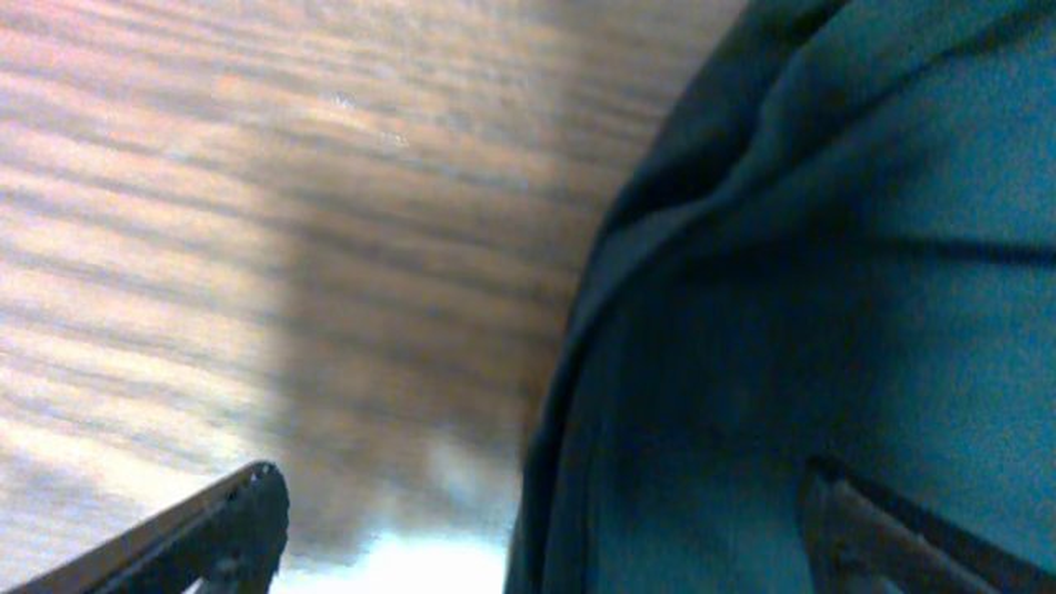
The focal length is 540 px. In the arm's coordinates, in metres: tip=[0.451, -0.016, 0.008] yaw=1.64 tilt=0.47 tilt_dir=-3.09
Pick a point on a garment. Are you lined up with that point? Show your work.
Garment: pixel (812, 315)
Going straight down, the gripper lands at: (526, 461)
Error right in the image ≈ 0.059 m
Error up in the image ≈ 0.031 m
Image right, in the arm's axes = (cos(yaw), sin(yaw)) = (cos(1.64), sin(1.64)) = (-0.069, 0.998)
Image up, in the arm's axes = (-sin(yaw), cos(yaw)) = (-0.998, -0.069)
Move = error right · image right + error up · image up = 0.059 · (-0.069, 0.998) + 0.031 · (-0.998, -0.069) = (-0.035, 0.057) m
Goal = tip + move = (0.451, -0.016) + (-0.035, 0.057) = (0.416, 0.041) m
Length of the move = √((-0.035)² + 0.057²) = 0.067 m
Lined up (within 0.02 m)? 0.067 ≥ 0.02, so no
